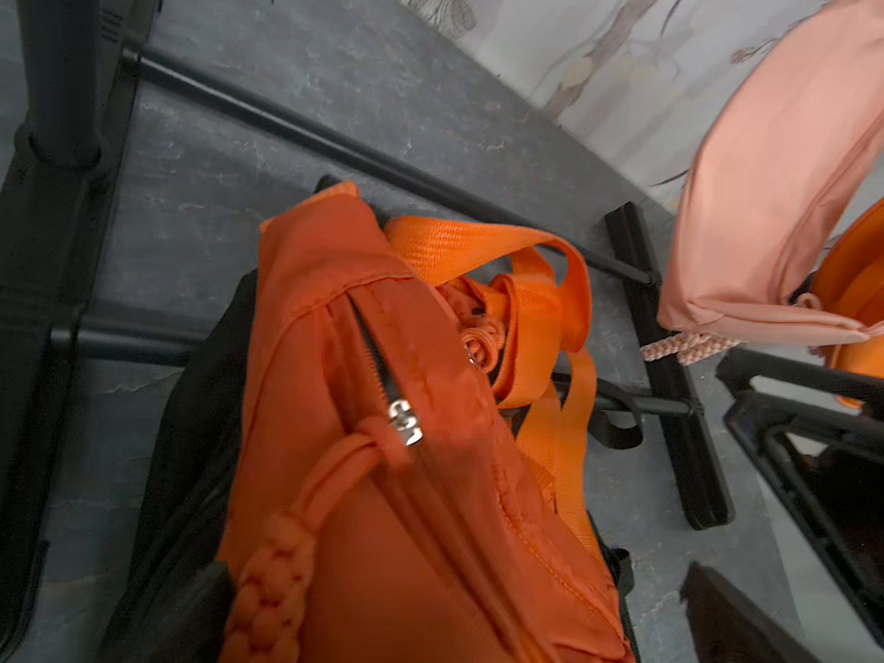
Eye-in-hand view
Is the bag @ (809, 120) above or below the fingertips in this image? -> Above
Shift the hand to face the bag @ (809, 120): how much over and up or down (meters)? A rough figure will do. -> 0.21 meters right and 0.07 meters up
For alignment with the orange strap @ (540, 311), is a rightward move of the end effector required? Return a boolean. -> True
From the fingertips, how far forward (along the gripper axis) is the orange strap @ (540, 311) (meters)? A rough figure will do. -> 0.18 meters
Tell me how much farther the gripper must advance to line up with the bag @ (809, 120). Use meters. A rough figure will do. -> 0.23 meters
